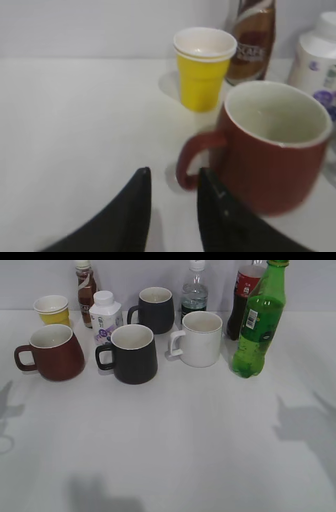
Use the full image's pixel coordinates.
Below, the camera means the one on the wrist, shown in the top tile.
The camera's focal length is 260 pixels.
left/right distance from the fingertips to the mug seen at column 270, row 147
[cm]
Best guess: 6.7 centimetres right.
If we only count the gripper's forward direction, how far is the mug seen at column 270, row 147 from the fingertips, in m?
Around 0.060 metres to go.
